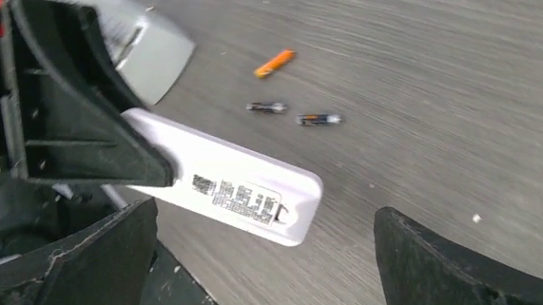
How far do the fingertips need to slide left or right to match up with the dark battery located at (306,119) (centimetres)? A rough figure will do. From here, 3 centimetres right.
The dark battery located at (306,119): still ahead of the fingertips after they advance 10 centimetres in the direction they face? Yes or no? Yes.
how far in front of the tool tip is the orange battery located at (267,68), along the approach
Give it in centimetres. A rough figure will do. 26 centimetres forward.
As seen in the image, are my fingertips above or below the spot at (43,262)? In the image, the fingertips are above the spot at (43,262).
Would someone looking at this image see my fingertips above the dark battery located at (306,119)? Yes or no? No.
